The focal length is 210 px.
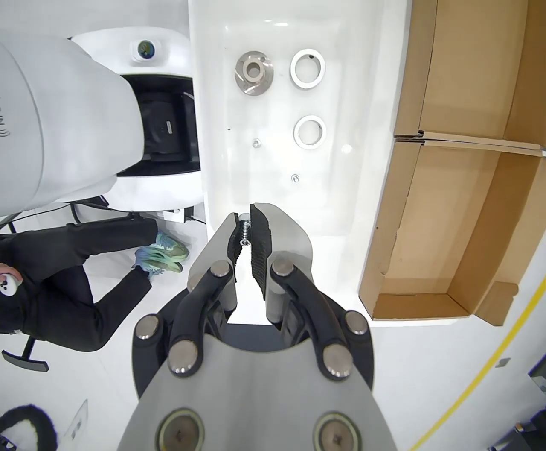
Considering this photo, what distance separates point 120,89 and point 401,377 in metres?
2.607

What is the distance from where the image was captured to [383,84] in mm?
288

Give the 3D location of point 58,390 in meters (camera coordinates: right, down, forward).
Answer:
(-2.210, 1.863, 2.030)

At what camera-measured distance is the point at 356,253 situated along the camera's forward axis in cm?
40.0

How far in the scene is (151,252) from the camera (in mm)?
1113

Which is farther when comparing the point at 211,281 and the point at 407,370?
the point at 407,370

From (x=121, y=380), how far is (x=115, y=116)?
2461 millimetres

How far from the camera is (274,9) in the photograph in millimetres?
260

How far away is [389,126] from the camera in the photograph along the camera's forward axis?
310 millimetres

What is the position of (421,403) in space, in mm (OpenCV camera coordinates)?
(1632, 1856, 1862)

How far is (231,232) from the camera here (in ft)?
0.362

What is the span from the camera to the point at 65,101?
222 mm

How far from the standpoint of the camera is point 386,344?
156.1 cm

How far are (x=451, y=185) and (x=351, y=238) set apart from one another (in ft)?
0.653

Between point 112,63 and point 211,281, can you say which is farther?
point 112,63

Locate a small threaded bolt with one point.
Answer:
(244, 233)

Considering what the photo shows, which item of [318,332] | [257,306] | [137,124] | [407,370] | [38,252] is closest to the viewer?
[318,332]

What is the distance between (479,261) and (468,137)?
260mm
